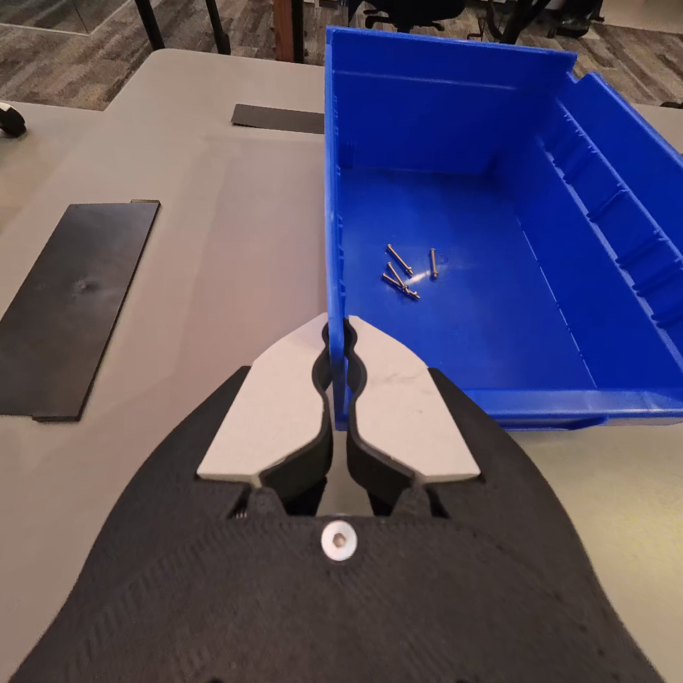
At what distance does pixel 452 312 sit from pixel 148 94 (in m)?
0.44

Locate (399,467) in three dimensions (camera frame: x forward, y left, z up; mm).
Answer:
(64, -13, -28)

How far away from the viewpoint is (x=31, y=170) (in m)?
0.39

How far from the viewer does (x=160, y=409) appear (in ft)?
0.58

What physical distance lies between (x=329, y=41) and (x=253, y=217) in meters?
0.14

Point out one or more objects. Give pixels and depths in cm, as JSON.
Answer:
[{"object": "flat black rectangular sheet", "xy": [70, 307], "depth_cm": 20.5}, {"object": "grey table", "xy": [221, 259], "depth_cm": 23.8}, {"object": "deep blue plastic bin", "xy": [461, 121], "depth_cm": 27.6}]

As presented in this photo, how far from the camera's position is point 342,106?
0.26 metres

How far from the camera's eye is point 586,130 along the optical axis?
22.2 centimetres

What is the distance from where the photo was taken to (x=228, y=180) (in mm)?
285

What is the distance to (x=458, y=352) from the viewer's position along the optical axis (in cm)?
21.4

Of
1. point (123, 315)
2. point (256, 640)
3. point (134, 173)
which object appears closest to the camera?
point (256, 640)

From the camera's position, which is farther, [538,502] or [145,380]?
[145,380]

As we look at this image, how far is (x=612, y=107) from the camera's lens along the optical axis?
20.6cm

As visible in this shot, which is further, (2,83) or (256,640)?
(2,83)

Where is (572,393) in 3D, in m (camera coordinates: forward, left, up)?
(0.140, -0.113, -0.026)

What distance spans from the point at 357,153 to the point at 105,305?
0.876 feet

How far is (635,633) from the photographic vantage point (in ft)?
0.48

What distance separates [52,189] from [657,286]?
473mm
